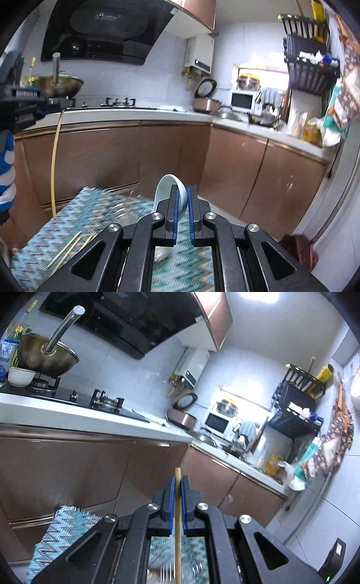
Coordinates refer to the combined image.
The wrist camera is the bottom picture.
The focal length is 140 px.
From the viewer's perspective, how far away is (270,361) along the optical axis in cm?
126.4

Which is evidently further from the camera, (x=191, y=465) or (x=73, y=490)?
(x=191, y=465)

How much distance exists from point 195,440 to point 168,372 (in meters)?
0.781

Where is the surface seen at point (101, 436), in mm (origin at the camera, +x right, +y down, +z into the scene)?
(-240, -20, 384)

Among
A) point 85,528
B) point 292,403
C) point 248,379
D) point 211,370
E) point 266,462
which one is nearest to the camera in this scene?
point 85,528

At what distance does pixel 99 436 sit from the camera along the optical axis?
37.6 cm

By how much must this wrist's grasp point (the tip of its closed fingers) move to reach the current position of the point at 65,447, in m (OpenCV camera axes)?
(-0.308, -0.024, 0.153)

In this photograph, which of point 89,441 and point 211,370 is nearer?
point 89,441

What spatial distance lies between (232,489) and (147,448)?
704mm

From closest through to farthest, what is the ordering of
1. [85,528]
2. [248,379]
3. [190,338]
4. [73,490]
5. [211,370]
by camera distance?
[85,528]
[73,490]
[190,338]
[248,379]
[211,370]

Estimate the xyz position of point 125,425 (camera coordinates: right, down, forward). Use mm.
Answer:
(-181, -60, 444)

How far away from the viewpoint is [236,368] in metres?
1.472

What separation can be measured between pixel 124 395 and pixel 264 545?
116.3 centimetres

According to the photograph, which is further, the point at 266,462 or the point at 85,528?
the point at 266,462

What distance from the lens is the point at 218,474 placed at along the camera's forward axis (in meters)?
0.984

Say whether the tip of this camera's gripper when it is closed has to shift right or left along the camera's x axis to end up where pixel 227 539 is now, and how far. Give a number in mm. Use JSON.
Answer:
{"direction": "right", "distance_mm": 25}

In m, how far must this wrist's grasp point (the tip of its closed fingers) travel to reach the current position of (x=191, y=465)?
0.963

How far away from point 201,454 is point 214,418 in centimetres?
65.9

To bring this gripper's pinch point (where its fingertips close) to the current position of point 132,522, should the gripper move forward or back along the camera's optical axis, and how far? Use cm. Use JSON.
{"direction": "back", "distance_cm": 6.4}

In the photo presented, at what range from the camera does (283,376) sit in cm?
120.1

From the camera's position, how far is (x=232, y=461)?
943mm

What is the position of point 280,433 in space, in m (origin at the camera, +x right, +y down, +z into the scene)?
(1.133, -0.107, 1.227)

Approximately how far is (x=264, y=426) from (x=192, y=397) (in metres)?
0.875

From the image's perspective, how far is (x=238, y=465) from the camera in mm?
921

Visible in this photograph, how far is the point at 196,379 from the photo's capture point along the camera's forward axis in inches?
59.97

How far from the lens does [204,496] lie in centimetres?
101.9

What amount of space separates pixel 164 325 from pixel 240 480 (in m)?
1.190
